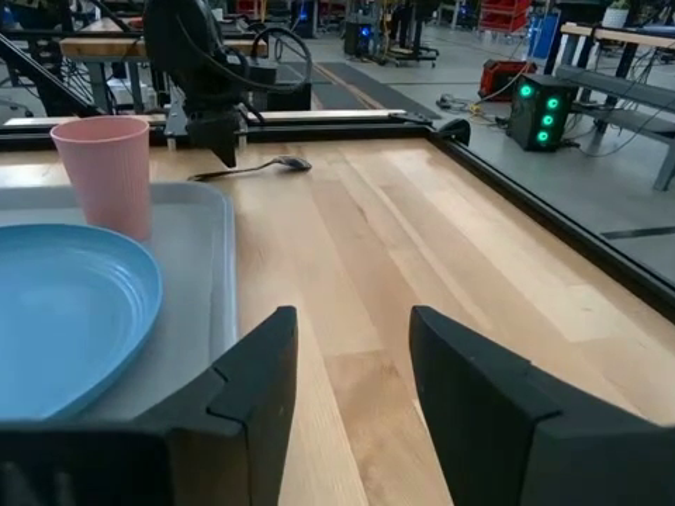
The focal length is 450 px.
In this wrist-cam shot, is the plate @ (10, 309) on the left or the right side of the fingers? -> Left.
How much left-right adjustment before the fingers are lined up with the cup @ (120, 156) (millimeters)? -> Left: 176 millimetres.
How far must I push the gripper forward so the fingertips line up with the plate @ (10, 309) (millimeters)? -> About 206 millimetres.
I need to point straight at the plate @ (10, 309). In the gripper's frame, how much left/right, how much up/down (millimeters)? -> Left: 241 millimetres, then down: 107 millimetres.
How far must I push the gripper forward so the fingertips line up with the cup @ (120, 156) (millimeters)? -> About 292 millimetres.
